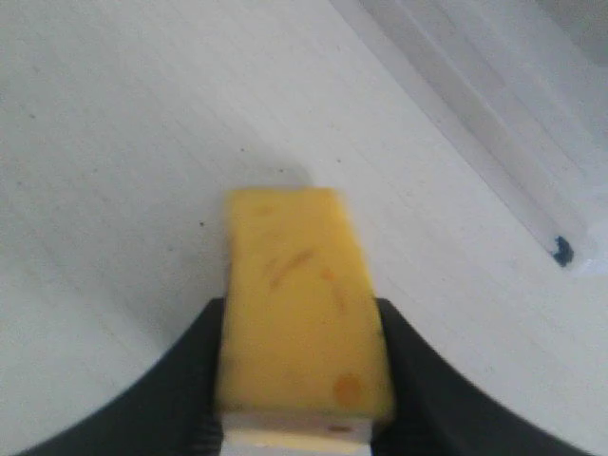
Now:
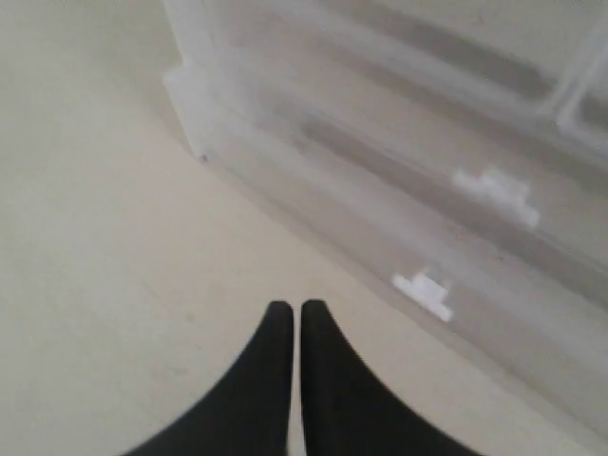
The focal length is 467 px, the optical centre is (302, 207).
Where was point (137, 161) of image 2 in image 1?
out of view
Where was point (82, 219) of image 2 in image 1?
out of view
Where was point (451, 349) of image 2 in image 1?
out of view
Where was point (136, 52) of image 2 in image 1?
out of view
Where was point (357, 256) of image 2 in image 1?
out of view
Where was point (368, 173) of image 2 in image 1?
out of view
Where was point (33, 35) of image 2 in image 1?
out of view
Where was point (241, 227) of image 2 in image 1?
out of view
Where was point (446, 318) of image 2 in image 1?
out of view
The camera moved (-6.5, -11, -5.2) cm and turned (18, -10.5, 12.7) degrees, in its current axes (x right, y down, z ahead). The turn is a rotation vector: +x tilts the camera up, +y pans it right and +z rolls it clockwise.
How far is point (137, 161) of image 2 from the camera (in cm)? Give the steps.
Same point in image 1: out of view, so can't triangulate
Estimated depth ≈ 30.8 cm
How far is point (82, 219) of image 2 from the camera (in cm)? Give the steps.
Same point in image 1: out of view, so can't triangulate
Estimated depth ≈ 28.5 cm
